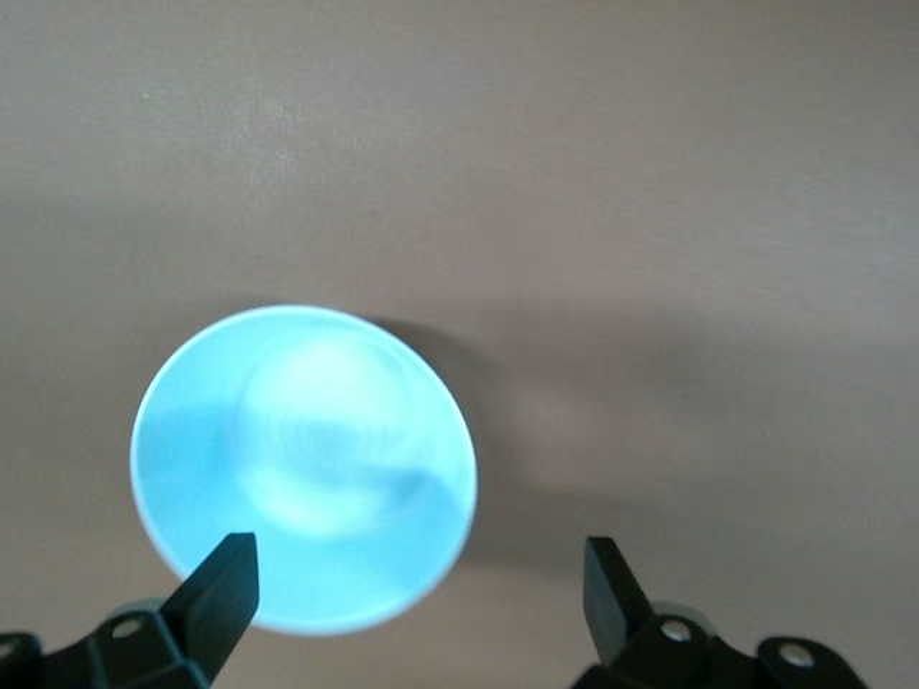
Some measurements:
Operator check: the blue bowl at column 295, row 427 left or right of TCP? Tell me briefly.
The blue bowl? left.

Teleop check — nudging the hand 3.4 centimeters forward, would it still be short of the blue bowl? Yes or no?
yes

